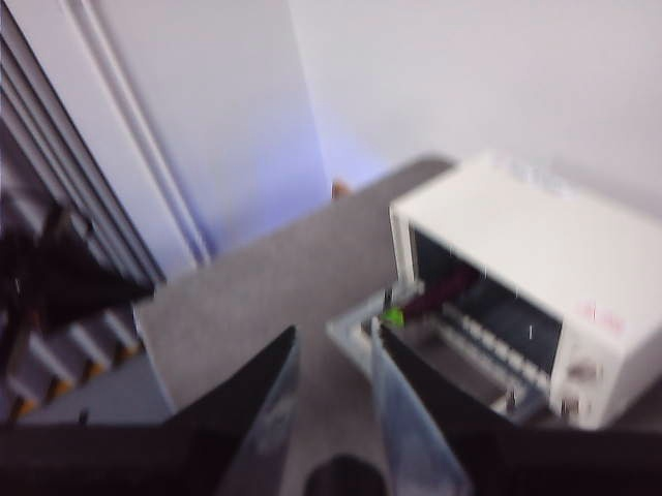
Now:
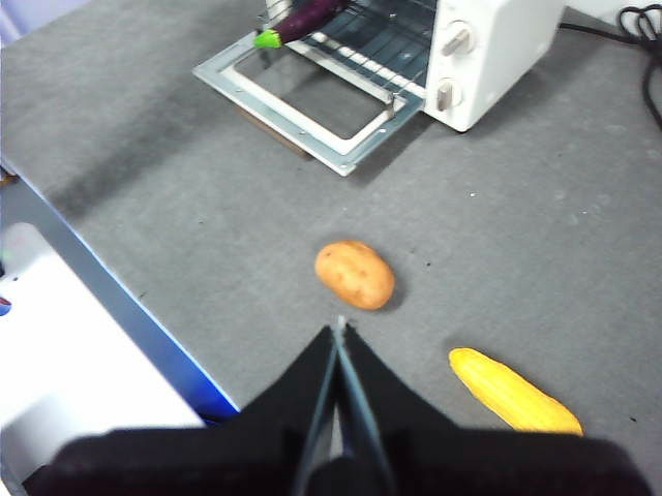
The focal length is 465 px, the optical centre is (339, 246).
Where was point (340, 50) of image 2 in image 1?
[462, 319]
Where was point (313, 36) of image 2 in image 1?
[439, 305]
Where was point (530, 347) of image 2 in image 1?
out of view
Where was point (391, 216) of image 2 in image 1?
out of view
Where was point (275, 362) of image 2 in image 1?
out of view
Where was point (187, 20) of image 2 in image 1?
[329, 267]
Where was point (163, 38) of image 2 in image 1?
[307, 283]
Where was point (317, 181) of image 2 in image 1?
hidden
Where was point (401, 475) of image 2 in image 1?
on the gripper
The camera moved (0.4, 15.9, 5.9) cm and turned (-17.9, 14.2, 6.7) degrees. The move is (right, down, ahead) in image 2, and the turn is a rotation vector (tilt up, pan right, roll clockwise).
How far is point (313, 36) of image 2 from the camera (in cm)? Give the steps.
Match in image 1: (439, 305)
Lens distortion: small
With the camera's turn undone = (439, 305) rotated by (17.9, -14.2, -6.7) degrees = (320, 153)
Parallax in y = 153 - 36 = 117 px
Pixels from centre = 153 - 246 = -93 px
Depth = (focal length * move down - pixels from centre * move ahead) / parallax = (465 * 15.9 - (-93) * 5.9) / 117 = (7393.5 - (-548.7)) / 117 = 7942.2 / 117 = 67.9 cm
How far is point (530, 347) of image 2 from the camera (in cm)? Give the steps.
Match in image 1: out of view, so can't triangulate
Estimated depth ~ 48.4 cm
